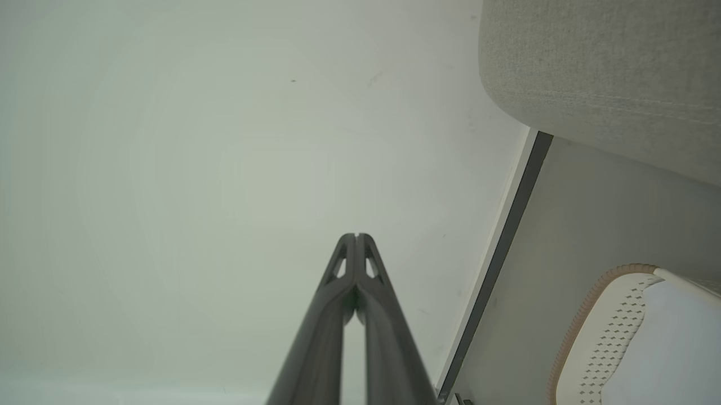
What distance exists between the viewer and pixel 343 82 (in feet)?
1.845

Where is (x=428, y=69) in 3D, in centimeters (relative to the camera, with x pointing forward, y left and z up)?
(55.9, -14.4, 31.9)

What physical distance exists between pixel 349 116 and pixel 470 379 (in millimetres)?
921

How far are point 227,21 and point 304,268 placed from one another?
575 mm

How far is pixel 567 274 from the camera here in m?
0.582

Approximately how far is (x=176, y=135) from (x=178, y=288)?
0.429 m

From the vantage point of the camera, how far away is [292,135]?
60.5 centimetres

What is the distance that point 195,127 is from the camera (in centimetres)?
58.7

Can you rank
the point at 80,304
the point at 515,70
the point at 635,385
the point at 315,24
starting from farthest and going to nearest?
the point at 80,304 → the point at 315,24 → the point at 635,385 → the point at 515,70

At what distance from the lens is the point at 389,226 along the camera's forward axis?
0.716 meters

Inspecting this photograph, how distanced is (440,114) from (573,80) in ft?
1.373

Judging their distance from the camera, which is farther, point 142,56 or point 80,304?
point 80,304

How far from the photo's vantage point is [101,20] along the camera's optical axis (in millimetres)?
490

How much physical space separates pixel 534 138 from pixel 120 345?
1329mm

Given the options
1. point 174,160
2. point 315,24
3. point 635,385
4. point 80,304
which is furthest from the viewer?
point 80,304

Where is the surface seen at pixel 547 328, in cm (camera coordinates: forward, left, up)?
(62.4, -44.2, -24.4)

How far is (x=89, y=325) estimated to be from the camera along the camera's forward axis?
2.654 ft

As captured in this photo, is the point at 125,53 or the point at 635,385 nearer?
the point at 635,385

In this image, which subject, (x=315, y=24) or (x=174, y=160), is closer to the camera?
(x=315, y=24)

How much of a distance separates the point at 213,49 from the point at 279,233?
1.373ft

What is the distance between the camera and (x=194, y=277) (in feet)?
2.477

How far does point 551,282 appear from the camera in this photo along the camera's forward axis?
24.64 inches

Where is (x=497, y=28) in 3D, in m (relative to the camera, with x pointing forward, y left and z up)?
(0.284, -0.149, 0.210)
